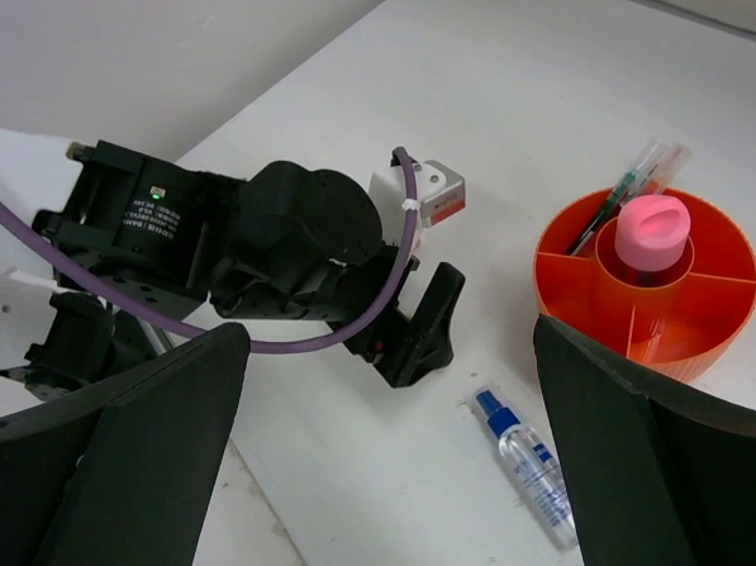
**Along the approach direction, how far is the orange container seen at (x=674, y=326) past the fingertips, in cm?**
Roughly 13.3 cm.

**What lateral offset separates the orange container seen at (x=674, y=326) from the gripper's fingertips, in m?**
Right by 0.216 m.

